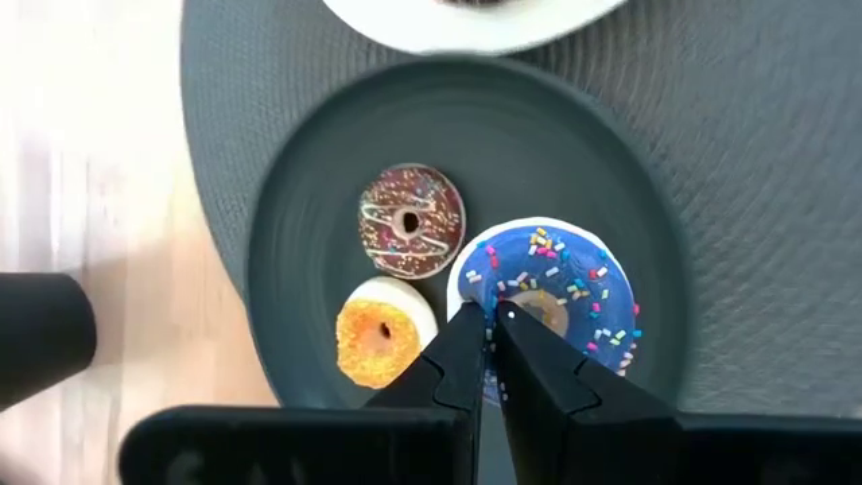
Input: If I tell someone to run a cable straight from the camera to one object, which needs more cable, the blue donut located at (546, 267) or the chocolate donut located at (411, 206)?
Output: the chocolate donut
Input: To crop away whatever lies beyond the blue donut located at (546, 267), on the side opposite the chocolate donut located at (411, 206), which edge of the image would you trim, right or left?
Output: right
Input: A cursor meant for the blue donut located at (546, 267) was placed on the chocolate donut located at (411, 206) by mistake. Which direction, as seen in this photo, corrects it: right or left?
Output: right
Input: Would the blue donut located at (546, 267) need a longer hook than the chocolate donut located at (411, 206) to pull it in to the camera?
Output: no
